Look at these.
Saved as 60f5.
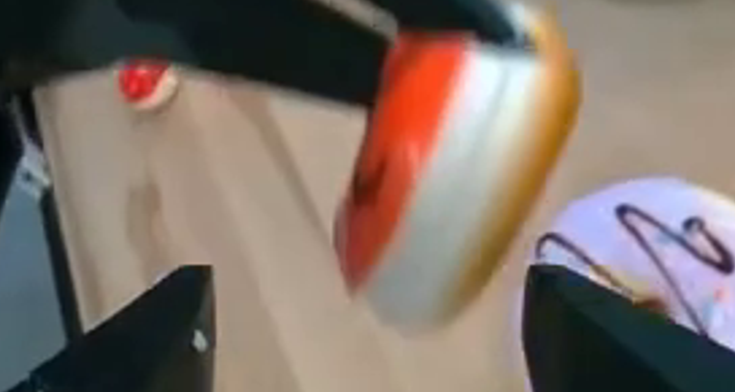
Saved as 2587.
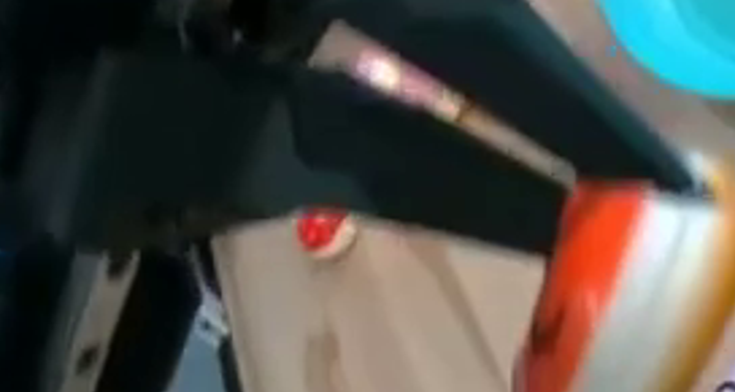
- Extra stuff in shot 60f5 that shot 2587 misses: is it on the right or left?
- right
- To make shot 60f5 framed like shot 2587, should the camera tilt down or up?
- up
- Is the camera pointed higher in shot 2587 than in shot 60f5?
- yes
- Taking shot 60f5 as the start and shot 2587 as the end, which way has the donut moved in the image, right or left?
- right
